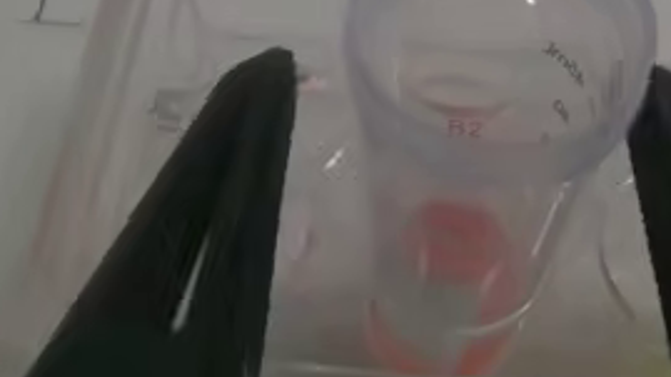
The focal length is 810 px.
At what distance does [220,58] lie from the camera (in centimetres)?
21.3

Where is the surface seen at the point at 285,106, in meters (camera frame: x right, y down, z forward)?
(-0.007, -0.012, 0.122)

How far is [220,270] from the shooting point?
9.7 centimetres

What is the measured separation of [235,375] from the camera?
0.290 feet

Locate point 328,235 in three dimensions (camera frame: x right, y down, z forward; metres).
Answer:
(-0.001, 0.011, 0.192)

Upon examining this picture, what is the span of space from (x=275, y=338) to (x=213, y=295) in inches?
3.67

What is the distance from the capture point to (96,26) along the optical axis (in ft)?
0.726

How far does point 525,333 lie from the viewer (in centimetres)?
18.1

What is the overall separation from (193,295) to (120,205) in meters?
0.114

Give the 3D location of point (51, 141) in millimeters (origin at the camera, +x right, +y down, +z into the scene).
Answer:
(-72, -12, 210)

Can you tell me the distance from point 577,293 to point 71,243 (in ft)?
0.389

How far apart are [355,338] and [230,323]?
0.310 ft

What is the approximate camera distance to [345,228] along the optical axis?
0.191 meters

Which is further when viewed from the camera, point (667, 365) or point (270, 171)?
point (667, 365)

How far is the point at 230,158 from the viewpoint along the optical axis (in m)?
0.109

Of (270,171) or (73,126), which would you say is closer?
(270,171)

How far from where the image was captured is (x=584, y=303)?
0.181 m

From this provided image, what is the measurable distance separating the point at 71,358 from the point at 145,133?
0.127 meters

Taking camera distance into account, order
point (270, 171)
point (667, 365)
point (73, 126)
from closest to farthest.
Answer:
1. point (270, 171)
2. point (667, 365)
3. point (73, 126)

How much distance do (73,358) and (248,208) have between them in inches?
1.10

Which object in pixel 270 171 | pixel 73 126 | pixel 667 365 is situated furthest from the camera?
pixel 73 126

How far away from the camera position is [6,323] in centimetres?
19.1
